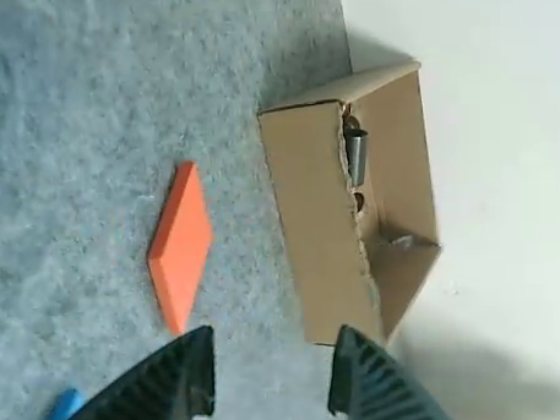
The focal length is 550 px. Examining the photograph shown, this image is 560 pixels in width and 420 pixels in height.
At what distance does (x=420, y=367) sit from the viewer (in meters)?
0.527

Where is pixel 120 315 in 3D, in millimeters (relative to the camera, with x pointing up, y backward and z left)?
(-41, -211, 62)

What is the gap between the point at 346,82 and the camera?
36.5 cm

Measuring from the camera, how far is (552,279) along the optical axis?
440mm

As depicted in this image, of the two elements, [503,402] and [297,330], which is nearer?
[297,330]

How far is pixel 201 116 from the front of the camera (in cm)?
26.3

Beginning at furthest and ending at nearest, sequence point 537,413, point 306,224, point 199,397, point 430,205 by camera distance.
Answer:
1. point 537,413
2. point 430,205
3. point 306,224
4. point 199,397

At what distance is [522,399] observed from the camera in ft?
1.629

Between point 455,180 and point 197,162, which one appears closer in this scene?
point 197,162

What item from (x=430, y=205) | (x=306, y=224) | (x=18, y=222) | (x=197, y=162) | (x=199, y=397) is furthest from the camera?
(x=430, y=205)

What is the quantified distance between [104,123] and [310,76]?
0.189 m

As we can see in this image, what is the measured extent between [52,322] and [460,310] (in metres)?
0.384

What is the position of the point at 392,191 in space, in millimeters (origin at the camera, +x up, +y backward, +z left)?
(14, -432, -87)

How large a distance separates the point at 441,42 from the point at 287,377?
0.254 meters

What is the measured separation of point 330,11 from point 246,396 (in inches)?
10.59

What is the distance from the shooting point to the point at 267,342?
30.6 centimetres

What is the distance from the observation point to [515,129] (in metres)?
0.405

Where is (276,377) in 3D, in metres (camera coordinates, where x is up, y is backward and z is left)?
(-0.096, -0.312, 0.002)

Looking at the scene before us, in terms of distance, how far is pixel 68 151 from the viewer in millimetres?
193

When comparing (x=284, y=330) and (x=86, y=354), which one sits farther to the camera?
(x=284, y=330)

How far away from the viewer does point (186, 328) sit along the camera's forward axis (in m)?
0.246

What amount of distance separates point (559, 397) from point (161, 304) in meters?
0.404

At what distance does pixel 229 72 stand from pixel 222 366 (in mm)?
148
